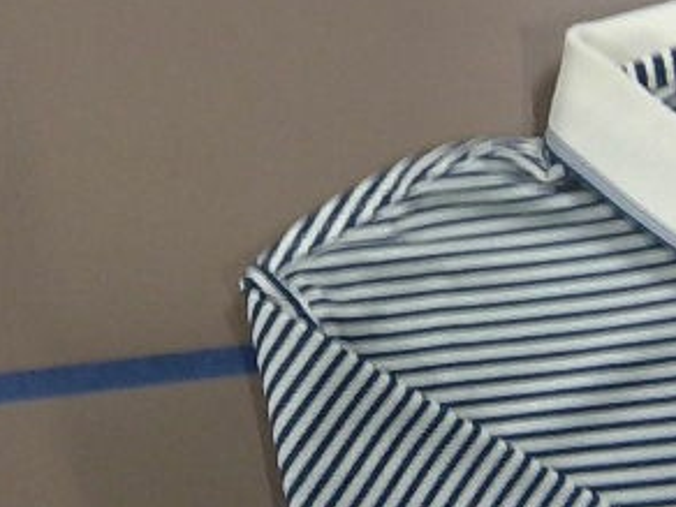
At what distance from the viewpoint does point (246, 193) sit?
0.376 metres

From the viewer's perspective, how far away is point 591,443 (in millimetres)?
358

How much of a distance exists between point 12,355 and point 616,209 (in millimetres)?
211

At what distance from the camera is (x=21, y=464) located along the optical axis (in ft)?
1.169

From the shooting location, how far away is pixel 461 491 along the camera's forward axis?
1.153 ft

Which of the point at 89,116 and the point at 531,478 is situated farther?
the point at 89,116

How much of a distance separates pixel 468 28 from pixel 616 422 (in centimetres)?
14.7

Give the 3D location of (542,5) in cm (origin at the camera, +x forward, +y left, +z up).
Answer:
(39.2, -7.5, 9.1)

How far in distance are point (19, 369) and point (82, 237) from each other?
0.160ft

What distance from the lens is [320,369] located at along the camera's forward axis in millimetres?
359

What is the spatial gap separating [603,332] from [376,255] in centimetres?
7.9

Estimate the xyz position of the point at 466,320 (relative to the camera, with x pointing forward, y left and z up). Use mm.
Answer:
(363, -43, -22)

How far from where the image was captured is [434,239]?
368mm

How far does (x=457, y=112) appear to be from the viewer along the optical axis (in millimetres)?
384

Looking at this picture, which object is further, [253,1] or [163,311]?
[253,1]

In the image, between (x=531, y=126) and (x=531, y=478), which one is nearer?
(x=531, y=478)

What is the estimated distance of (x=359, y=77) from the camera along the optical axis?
38.6cm

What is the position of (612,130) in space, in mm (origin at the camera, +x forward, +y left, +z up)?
(367, -93, 42)

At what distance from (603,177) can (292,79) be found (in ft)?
0.374

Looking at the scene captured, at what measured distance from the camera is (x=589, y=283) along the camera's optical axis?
1.203 ft

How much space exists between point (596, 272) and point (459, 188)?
54mm
